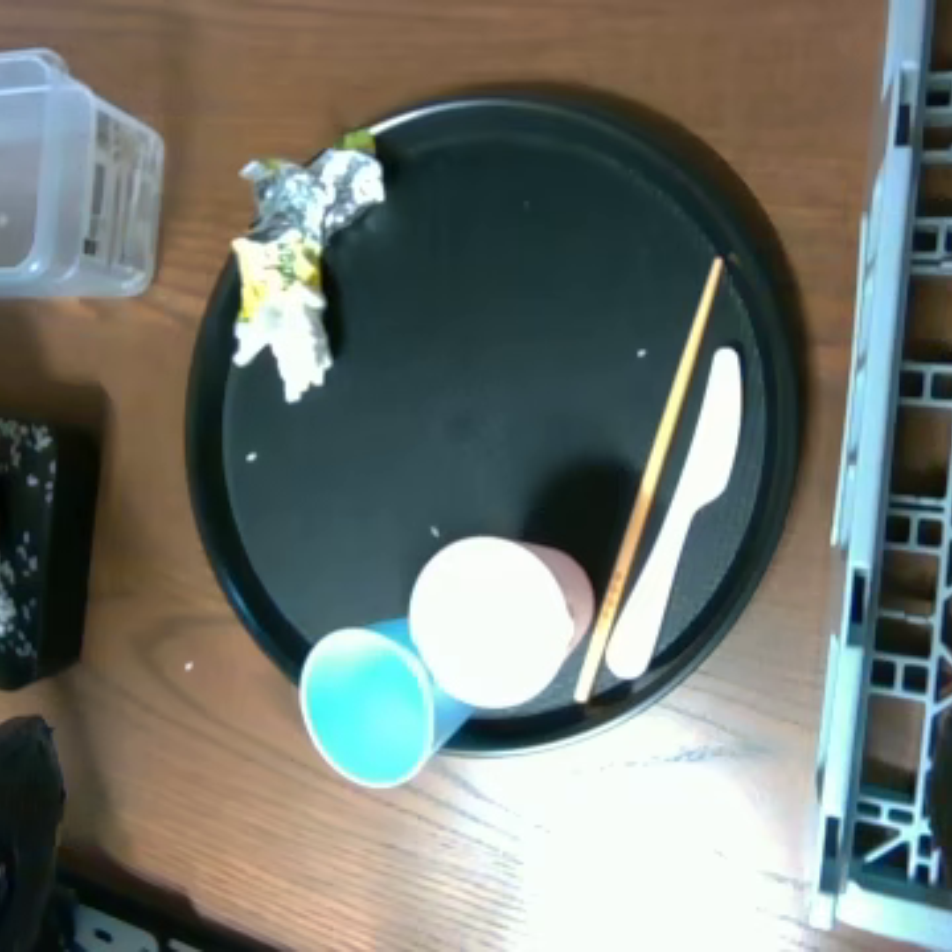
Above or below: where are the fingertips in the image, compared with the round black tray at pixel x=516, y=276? below
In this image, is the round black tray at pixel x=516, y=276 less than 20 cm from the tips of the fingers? no
